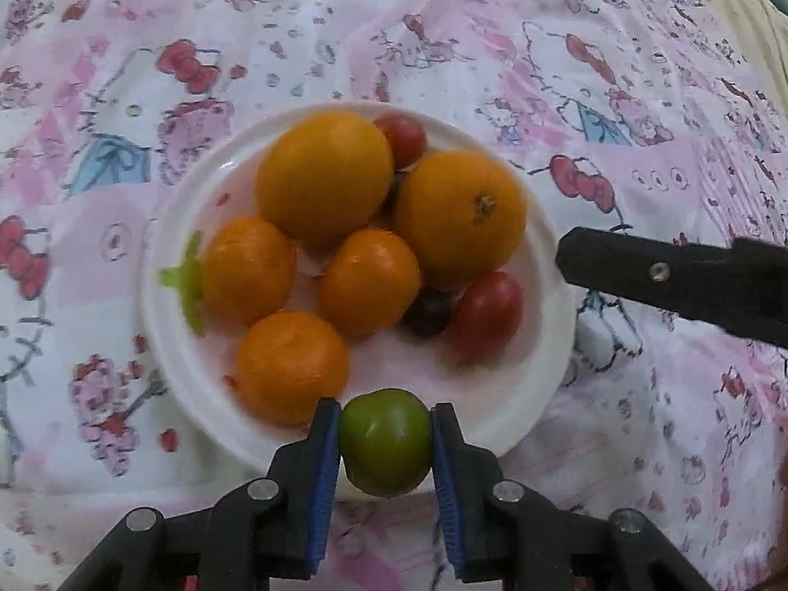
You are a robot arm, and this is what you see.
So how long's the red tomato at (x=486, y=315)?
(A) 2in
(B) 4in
A
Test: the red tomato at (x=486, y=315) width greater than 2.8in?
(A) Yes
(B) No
B
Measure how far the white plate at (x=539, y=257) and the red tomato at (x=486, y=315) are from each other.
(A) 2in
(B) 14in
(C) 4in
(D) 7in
A
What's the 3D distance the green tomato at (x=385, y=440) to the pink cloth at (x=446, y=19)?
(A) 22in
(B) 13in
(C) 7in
B
